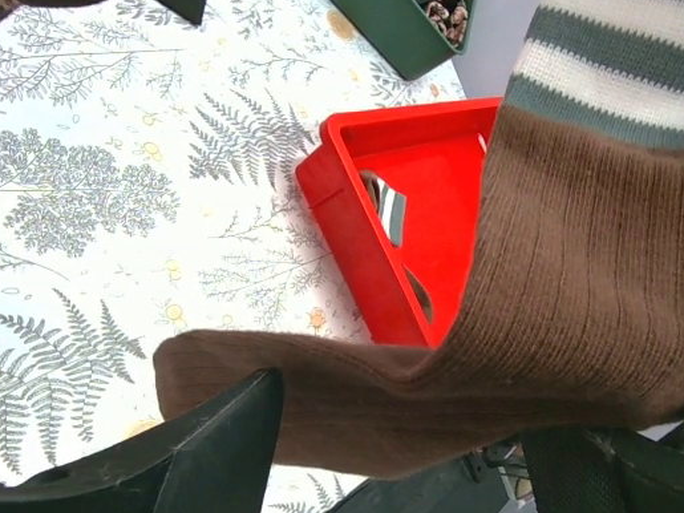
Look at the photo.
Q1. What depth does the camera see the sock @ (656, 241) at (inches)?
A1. ~3.9 in

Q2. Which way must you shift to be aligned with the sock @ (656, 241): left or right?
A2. right

